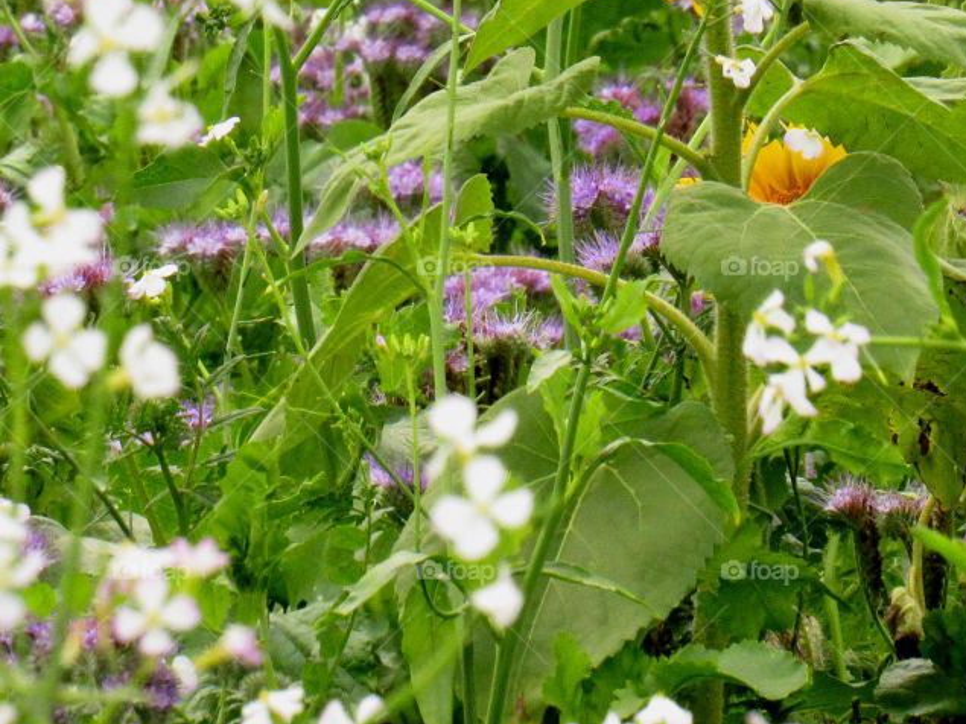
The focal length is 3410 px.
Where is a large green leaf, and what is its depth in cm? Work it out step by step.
Location: (632, 543)
Endpoints: (517, 703), (715, 422)
Span in pixels = sqrt((715 - 517)^2 + (703 - 422)^2) = 344 px
Real span: about 12.8 cm
Depth = focal length * real span / span in pixels = 3410 * 12.8 / 344 = 126.9 cm
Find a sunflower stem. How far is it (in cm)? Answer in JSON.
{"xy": [729, 335], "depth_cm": 133.4}
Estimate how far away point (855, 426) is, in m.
1.387
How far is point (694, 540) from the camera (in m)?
1.265
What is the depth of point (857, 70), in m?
1.340
